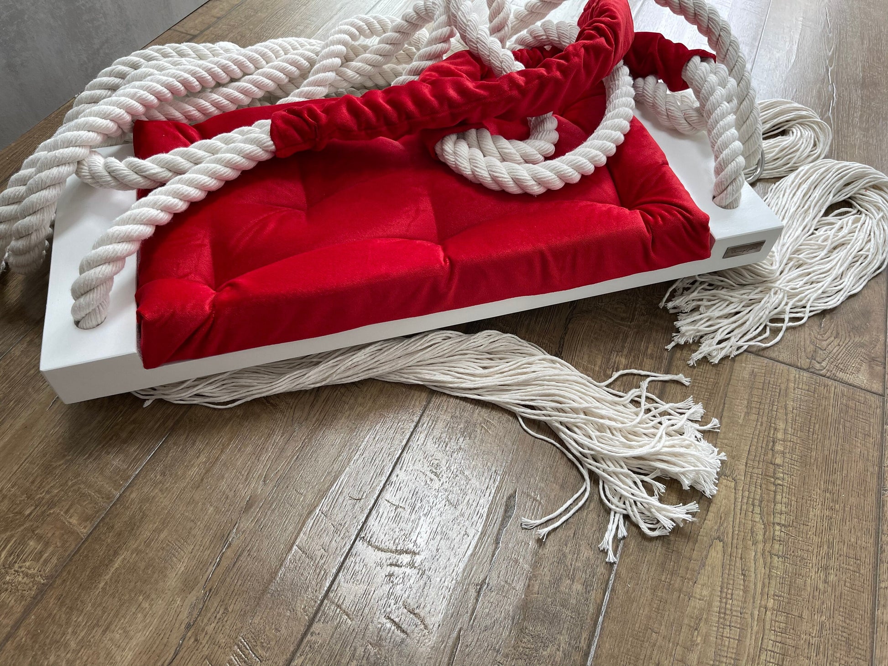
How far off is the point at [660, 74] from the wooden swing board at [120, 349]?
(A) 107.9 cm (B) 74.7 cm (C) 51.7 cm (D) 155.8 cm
(C) 51.7 cm
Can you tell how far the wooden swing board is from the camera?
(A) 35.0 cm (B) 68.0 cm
(B) 68.0 cm
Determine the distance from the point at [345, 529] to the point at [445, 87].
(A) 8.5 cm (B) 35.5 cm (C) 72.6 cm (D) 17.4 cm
(B) 35.5 cm
